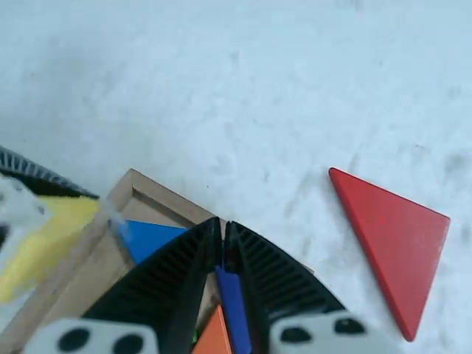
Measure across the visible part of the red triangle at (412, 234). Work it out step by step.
Physical size ≈ 5.2 cm
Edges: (366, 256), (449, 218)
Size in the image = √((449 - 366)² + (256 - 218)²) = 91 px
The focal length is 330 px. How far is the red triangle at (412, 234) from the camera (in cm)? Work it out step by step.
Distance = focal length · physical size / size in the image = 330 · 5.2 / 91 = 18.9 cm
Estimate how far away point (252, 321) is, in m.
0.096
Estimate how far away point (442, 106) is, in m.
0.225
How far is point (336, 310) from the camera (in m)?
0.084
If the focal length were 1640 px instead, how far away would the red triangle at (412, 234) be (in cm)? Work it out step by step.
Distance = focal length · physical size / size in the image = 1640 · 5.2 / 91 = 93.7 cm
